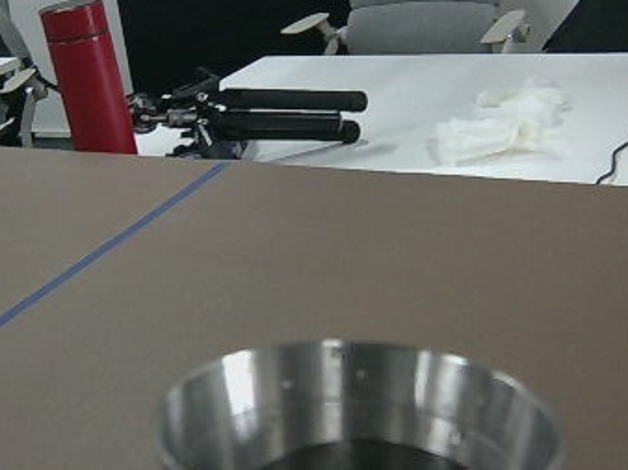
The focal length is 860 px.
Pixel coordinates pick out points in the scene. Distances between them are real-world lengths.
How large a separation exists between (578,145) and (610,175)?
0.087 m

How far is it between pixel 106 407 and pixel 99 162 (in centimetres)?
37.9

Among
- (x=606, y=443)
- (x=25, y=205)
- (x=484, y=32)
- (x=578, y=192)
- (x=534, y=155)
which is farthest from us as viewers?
(x=484, y=32)

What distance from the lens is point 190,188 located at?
0.680m

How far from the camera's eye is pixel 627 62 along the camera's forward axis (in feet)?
3.853

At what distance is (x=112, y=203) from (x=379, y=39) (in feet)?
5.577

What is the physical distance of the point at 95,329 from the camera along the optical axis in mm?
496

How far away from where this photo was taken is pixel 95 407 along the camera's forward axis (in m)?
0.427

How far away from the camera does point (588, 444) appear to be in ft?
1.191

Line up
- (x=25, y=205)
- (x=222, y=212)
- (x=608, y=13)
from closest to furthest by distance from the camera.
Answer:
(x=222, y=212) → (x=25, y=205) → (x=608, y=13)

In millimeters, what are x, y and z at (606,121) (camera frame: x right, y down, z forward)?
(326, -127, 985)

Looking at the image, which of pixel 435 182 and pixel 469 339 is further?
pixel 435 182

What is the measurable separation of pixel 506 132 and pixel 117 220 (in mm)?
480

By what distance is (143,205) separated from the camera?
659 millimetres

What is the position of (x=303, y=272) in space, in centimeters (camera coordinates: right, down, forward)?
(-0.6, 2.3, 52.8)

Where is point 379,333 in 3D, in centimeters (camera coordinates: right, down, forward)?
(3.5, 5.2, 45.8)

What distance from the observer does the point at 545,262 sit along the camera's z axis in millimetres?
505

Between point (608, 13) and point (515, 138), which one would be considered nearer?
point (515, 138)

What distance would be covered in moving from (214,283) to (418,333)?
0.460 feet

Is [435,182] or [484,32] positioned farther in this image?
[484,32]

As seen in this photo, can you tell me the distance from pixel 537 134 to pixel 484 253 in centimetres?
47.0

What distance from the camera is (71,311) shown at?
520mm

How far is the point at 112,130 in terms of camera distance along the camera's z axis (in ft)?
2.824
